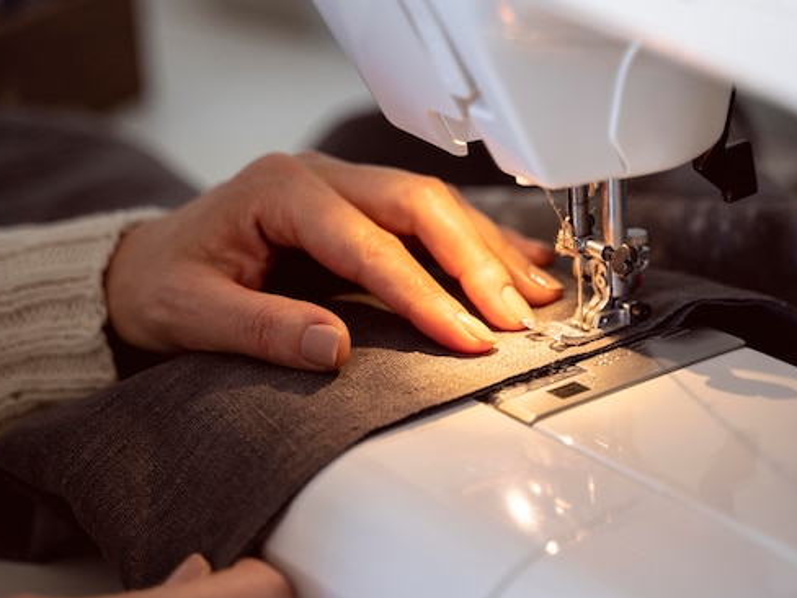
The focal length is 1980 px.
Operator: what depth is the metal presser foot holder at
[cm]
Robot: 58 cm.
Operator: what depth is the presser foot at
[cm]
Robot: 59 cm.
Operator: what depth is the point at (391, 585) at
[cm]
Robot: 51 cm.
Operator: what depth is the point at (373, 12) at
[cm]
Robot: 55 cm.
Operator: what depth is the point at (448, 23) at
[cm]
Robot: 52 cm.
